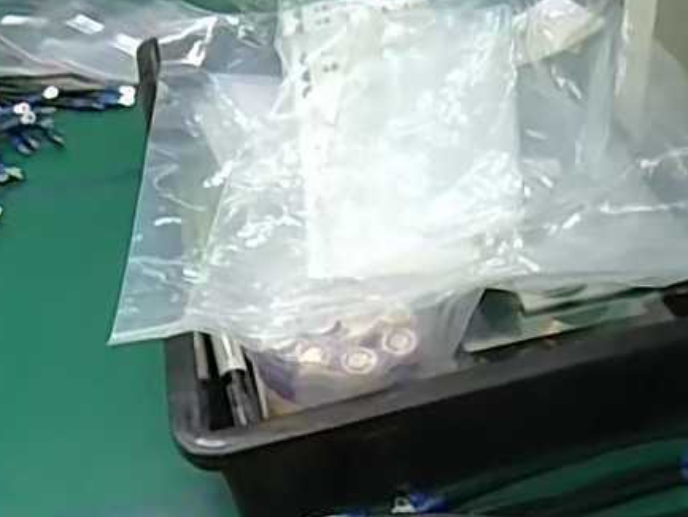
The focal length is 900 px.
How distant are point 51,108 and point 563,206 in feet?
1.56

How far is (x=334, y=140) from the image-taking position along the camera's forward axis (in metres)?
0.54

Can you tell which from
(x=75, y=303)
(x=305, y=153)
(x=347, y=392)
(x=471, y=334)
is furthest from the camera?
(x=75, y=303)

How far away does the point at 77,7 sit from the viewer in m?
0.96

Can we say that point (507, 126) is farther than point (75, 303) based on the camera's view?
No

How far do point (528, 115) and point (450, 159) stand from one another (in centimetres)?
6.3

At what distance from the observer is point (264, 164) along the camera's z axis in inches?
19.89

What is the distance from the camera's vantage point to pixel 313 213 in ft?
1.55

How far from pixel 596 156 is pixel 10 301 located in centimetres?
38.6

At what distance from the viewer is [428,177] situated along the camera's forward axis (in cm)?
50.0

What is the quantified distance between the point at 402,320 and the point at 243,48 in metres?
0.35

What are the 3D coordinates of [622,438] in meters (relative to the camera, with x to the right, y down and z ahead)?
(0.149, 0.096, 0.473)

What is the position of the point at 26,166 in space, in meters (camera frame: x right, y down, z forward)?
(-0.248, -0.072, 0.736)

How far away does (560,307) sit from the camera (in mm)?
462

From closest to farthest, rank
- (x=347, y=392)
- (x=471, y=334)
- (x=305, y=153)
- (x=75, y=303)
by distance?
(x=347, y=392)
(x=471, y=334)
(x=305, y=153)
(x=75, y=303)

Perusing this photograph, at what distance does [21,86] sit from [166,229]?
378mm

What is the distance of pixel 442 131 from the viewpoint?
0.54 m

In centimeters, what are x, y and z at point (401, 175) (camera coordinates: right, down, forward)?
(3.2, -4.6, 50.1)

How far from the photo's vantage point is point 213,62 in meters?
0.70

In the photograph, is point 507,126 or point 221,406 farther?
point 507,126

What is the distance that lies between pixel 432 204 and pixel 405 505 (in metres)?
0.16

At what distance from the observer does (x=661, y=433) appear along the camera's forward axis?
470 mm
